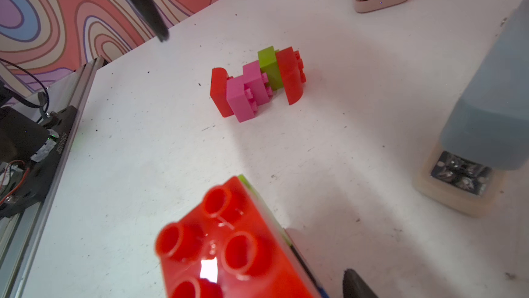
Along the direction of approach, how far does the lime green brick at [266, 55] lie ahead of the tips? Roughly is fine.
0.20 meters
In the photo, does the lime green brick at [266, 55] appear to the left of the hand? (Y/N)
Y
